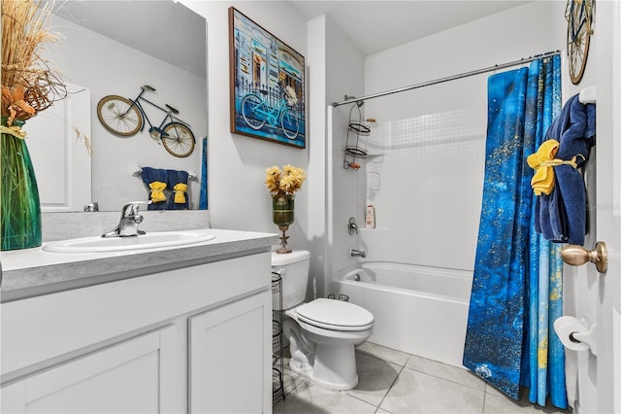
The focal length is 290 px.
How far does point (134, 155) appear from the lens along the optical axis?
4.24 ft

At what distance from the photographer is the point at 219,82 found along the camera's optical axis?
1.66 meters

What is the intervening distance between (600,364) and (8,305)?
44.6 inches

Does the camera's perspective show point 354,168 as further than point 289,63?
Yes

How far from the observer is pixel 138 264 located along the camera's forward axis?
30.2 inches

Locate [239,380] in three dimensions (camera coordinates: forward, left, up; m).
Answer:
(1.04, 0.26, -0.62)

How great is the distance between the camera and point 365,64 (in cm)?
298

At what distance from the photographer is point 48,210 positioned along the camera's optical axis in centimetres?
104

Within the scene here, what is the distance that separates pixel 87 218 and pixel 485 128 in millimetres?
2733

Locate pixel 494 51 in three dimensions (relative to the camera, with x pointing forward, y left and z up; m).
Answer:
(2.40, -1.51, 1.27)

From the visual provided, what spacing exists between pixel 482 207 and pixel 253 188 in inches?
55.5

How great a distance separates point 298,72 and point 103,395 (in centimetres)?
216

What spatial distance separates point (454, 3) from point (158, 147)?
2.37 metres

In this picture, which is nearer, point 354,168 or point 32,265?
point 32,265

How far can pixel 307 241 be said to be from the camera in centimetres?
235

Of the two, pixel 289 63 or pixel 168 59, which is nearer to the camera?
pixel 168 59

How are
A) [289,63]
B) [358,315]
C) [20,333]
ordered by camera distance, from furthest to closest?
[289,63] > [358,315] > [20,333]

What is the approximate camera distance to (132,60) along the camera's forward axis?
127 centimetres

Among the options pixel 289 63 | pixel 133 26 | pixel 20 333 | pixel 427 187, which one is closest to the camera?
pixel 20 333

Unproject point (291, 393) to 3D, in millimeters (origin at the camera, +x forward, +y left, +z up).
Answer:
(1636, 106, -1041)

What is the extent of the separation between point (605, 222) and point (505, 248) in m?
1.31

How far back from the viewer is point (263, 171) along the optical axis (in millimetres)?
1939

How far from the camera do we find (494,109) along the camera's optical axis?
5.83ft
